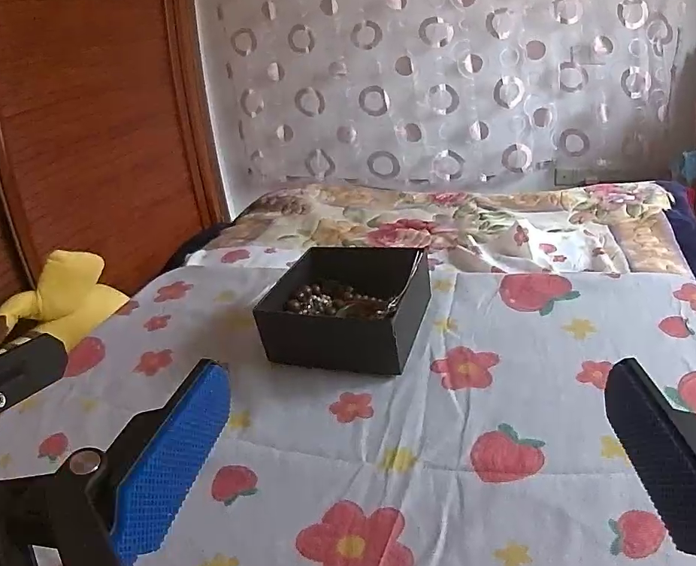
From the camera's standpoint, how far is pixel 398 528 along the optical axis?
0.250 m

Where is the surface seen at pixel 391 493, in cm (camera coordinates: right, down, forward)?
(2.3, 13.5, 27.4)

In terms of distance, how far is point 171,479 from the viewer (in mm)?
85

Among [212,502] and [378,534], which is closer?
[378,534]

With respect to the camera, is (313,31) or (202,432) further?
(313,31)

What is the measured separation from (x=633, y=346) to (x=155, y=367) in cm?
44.7

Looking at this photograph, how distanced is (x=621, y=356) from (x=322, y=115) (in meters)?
2.081

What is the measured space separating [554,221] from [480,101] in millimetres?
996

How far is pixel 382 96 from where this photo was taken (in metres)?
2.059

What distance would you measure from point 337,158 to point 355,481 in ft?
6.984

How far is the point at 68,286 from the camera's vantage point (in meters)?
0.717

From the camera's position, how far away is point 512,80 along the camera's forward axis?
73.13 inches

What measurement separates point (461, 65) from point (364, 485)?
2017mm

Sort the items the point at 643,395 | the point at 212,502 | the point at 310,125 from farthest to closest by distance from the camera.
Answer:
the point at 310,125, the point at 212,502, the point at 643,395

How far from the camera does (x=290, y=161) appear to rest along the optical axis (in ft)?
7.708

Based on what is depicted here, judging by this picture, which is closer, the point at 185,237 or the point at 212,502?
the point at 212,502

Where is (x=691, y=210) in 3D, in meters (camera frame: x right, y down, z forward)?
(1.013, -0.197, 1.089)

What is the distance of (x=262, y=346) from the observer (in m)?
0.442

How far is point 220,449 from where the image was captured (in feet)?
1.079

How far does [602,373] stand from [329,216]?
3.745 feet

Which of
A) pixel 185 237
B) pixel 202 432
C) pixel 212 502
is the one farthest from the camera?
pixel 185 237

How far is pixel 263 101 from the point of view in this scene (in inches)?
87.51

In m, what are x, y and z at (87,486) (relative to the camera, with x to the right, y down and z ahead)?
(-0.047, 0.036, 0.067)
